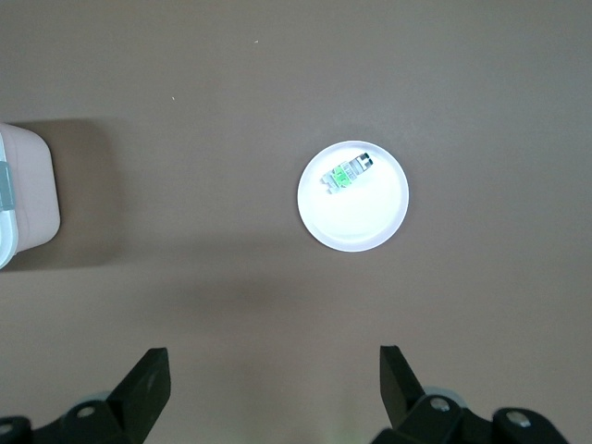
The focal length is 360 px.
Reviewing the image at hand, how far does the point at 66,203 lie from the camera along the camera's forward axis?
24.52 inches

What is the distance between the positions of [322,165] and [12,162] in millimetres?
451

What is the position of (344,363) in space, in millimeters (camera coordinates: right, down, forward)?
(84, 254, 645)

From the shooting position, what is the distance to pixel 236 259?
2.059 ft

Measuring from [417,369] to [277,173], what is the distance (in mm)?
431

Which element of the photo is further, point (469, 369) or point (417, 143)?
point (469, 369)

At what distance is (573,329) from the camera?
62.6 cm

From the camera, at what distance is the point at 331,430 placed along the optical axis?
0.661 metres

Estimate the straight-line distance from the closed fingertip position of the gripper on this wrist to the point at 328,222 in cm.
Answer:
45.8

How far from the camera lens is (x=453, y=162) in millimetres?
598

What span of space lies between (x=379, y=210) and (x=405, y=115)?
0.536ft

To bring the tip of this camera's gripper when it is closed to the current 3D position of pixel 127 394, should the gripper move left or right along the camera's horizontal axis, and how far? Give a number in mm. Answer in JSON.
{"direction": "left", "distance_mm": 44}

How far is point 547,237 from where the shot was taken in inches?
23.96

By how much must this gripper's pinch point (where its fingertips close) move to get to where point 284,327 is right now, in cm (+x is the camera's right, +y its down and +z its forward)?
(-1.4, 12.7, 47.6)

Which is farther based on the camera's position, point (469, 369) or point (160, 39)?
point (469, 369)

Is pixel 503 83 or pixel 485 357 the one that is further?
pixel 485 357

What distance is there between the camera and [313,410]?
0.657 metres

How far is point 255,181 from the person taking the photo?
0.611m

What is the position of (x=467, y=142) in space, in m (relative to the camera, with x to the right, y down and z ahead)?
(0.283, -0.135, 0.594)

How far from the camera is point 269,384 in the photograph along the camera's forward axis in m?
0.653

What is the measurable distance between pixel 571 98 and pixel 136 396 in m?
0.731

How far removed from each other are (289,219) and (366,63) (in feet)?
0.942

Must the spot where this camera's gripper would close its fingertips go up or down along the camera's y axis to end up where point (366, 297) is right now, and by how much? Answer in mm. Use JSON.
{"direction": "down", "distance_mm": 70}

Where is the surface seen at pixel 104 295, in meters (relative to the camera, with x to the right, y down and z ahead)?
(-0.348, 0.130, 0.641)

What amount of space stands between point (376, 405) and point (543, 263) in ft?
1.273
